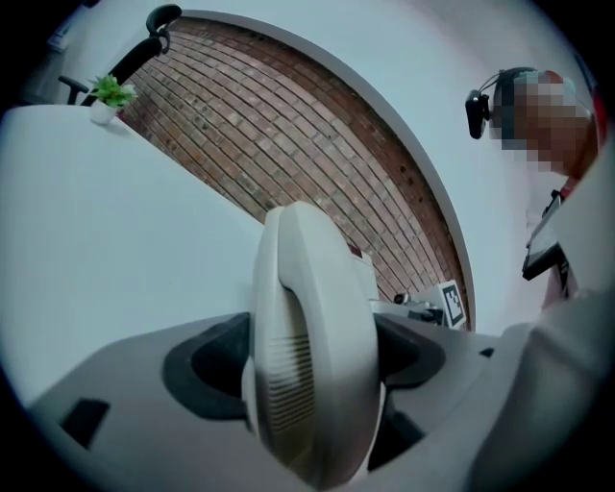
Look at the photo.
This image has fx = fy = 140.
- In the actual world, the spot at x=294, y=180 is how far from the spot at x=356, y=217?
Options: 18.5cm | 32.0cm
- 32.0cm
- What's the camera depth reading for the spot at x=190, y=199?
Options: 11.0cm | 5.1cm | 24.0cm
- 24.0cm
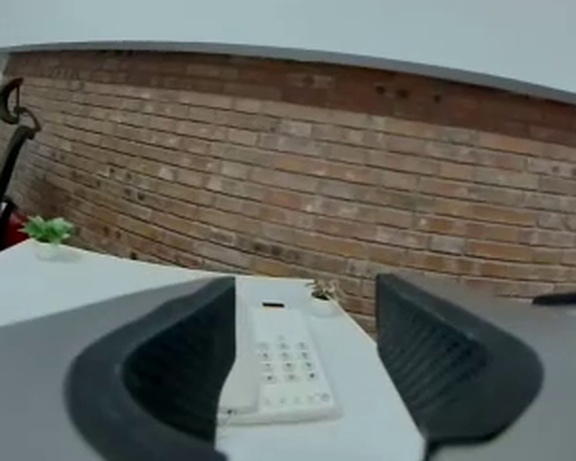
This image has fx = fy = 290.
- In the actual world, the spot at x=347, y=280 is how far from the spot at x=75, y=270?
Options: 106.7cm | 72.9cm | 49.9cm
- 72.9cm
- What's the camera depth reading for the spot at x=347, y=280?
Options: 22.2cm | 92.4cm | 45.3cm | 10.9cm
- 92.4cm
